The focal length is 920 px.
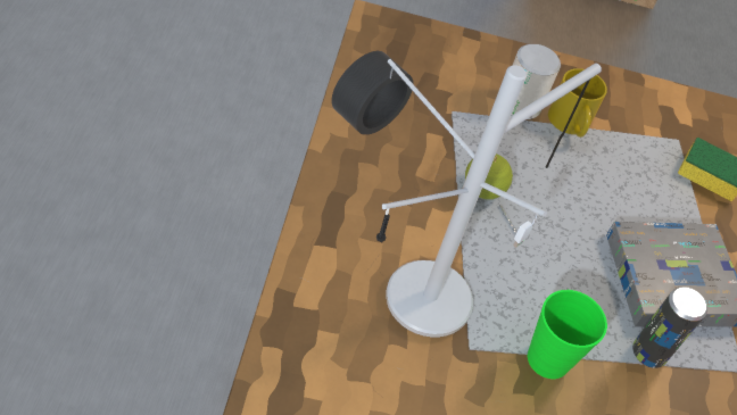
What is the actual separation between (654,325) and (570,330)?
11.2 centimetres

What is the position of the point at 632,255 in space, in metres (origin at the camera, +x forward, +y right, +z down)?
(1.353, 0.395, 0.071)

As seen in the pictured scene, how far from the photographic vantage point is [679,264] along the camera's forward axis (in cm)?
135.7

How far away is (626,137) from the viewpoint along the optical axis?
5.144 feet

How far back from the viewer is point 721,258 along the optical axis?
137.8cm

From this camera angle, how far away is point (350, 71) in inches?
44.76

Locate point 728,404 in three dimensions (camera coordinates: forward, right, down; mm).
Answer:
(1260, 504, 275)

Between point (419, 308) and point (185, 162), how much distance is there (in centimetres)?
116.4

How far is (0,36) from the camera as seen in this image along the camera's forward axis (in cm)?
243.4

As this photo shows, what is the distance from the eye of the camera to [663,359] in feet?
4.108

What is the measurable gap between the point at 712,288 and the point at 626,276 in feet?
0.422

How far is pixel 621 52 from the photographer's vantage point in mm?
2832

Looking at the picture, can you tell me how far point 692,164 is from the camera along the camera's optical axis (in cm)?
150.2

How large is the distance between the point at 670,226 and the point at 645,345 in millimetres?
237

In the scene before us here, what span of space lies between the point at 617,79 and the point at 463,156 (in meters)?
0.389

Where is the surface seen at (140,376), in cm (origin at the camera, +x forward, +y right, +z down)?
(189.1, -46.7, 34.8)

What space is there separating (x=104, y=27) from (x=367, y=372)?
1.657 m

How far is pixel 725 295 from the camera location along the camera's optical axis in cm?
133.4
